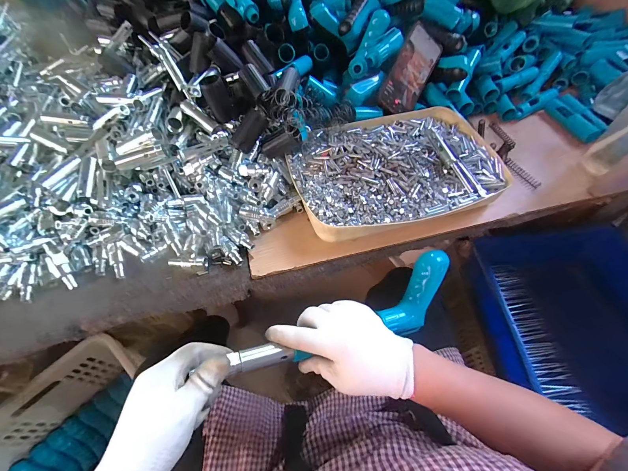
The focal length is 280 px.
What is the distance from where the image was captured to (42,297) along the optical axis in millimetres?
377

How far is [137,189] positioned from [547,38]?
3.331 ft

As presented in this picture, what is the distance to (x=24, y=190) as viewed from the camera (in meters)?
0.45

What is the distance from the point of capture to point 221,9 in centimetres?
54.0

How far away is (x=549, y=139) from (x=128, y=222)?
32.35 inches

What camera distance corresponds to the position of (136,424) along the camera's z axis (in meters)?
0.23

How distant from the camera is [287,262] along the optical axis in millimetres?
405

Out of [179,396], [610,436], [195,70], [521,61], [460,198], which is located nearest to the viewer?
[179,396]

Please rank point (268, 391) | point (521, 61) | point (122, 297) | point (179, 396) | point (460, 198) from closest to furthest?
1. point (179, 396)
2. point (122, 297)
3. point (460, 198)
4. point (521, 61)
5. point (268, 391)

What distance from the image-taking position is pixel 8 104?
61.4 cm

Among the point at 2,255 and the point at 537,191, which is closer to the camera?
the point at 2,255

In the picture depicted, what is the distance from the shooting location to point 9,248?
1.275 ft

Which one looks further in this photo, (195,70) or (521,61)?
(521,61)

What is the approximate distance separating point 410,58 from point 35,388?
40.16 inches

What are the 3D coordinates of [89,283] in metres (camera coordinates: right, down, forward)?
(-0.314, 0.068, 0.391)

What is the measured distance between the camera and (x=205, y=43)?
18.70 inches

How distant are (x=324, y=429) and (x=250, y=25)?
69.6cm

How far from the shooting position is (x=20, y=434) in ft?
2.05

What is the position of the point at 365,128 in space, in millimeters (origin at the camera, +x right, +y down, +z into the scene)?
(97, -200, 521)

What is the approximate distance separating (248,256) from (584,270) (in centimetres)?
85.6

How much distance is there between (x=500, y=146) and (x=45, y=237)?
80.1cm

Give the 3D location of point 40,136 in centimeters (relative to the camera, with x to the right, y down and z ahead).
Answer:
(-48.2, -17.4, 49.2)

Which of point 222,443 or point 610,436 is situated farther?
point 222,443
